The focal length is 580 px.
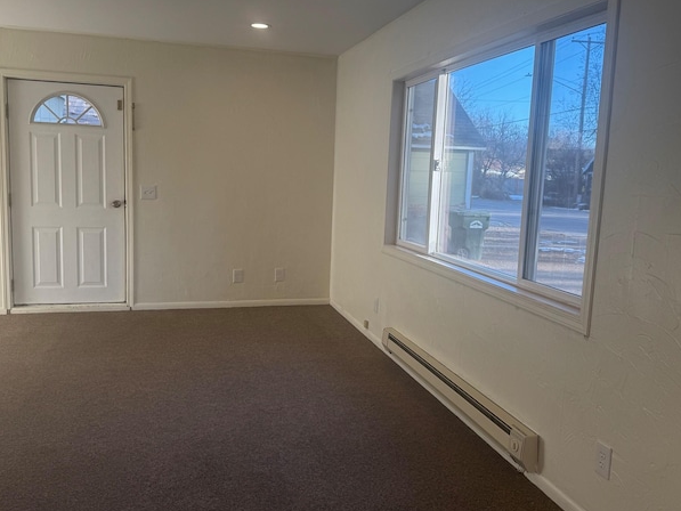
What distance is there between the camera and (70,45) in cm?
496

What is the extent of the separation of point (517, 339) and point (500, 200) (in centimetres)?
81

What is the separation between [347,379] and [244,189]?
2.45 metres

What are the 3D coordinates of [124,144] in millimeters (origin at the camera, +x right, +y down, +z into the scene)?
(-1924, -993, 5160)

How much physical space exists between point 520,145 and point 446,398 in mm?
1498

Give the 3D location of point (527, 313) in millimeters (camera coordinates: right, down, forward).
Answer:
(855, 263, 2631)

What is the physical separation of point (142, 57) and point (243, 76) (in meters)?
0.90

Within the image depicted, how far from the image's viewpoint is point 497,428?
2.73 metres

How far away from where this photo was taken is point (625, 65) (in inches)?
81.0

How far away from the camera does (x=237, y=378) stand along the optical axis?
3.76m

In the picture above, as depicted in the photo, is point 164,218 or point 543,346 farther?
point 164,218

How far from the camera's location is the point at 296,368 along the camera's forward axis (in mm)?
3949

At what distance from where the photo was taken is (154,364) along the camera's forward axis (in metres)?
3.97

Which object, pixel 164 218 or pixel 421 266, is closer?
pixel 421 266

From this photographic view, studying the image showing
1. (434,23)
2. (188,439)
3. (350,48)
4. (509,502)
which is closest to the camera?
(509,502)

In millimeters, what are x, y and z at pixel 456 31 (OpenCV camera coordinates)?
(672, -1294, 3315)

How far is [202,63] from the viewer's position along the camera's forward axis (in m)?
5.25

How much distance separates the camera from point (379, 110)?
14.8ft

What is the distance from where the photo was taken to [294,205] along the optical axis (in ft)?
18.6

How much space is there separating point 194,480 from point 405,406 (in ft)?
4.34

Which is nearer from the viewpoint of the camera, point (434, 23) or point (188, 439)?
point (188, 439)

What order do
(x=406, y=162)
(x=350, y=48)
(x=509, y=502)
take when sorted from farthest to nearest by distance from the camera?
(x=350, y=48), (x=406, y=162), (x=509, y=502)

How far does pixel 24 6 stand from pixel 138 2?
91 centimetres
